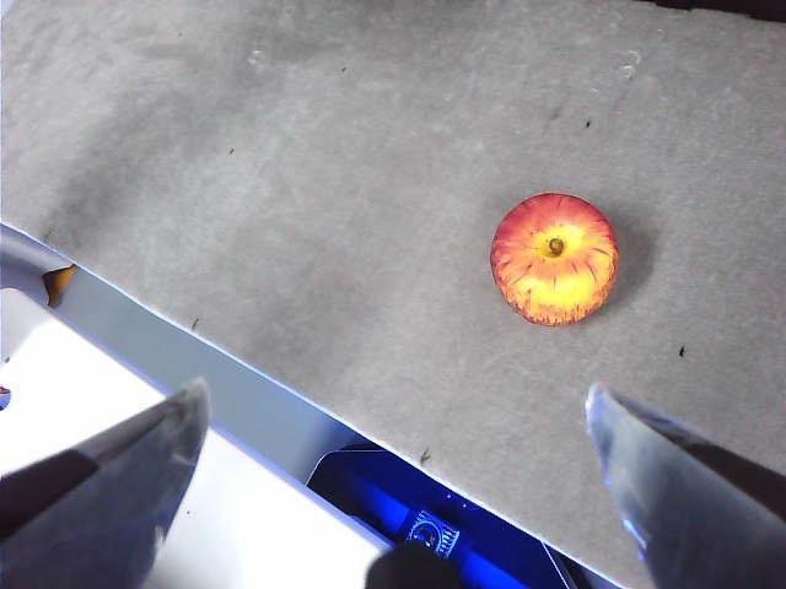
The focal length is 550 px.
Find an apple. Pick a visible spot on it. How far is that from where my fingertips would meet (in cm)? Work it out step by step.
Where the fingertips would meet: at (402, 399), depth ≈ 13.4 cm
Apple: at (555, 254), depth ≈ 29.9 cm
Forward = object depth − fingertip depth = 29.9 − 13.4 = 16.5 cm
Right of the fingertips ≈ 8.3 cm
Down from the fingertips ≈ -4.6 cm
Straight-line distance = √(forward² + right² + down²) = √(16.5² + 8.3² + (-4.6)²) = 19.0 cm
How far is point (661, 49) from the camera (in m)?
0.380
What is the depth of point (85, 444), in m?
0.097
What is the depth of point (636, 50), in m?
0.386
